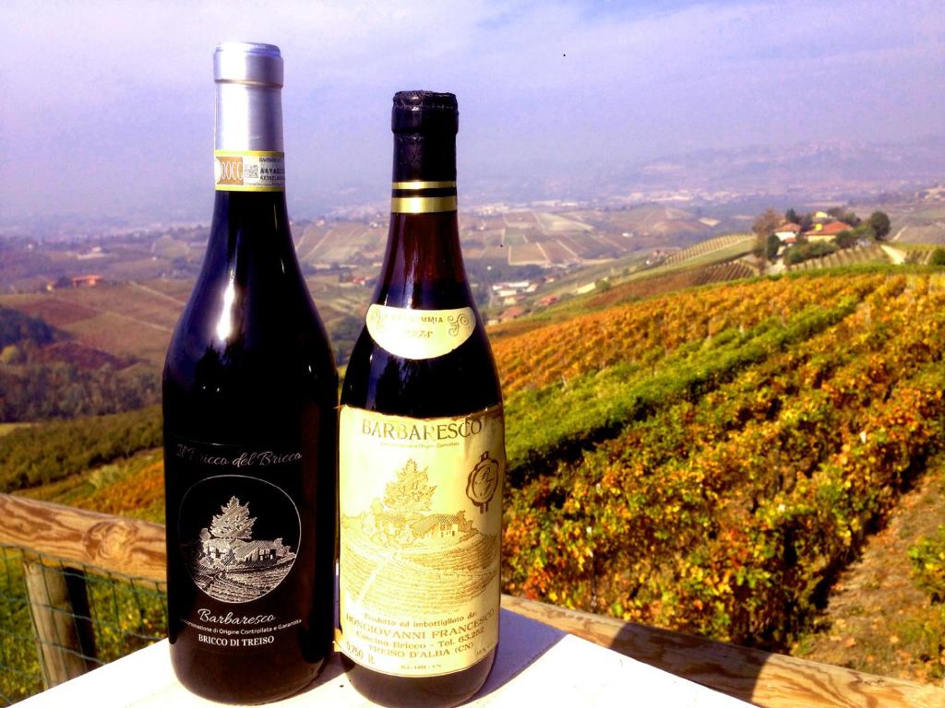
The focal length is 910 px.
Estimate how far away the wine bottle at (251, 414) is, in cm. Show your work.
Endpoints: (251, 41), (251, 705)
True size ≈ 30.8 cm
Size in pixels = 705 − 41 = 664 px
Depth = focal length × true size ÷ size in pixels = 910 × 30.8 ÷ 664 = 42.2 cm
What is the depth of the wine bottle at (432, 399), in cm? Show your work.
Endpoints: (420, 89), (420, 707)
True size ≈ 28.5 cm
Size in pixels = 707 − 89 = 618 px
Depth = focal length × true size ÷ size in pixels = 910 × 28.5 ÷ 618 = 42.0 cm
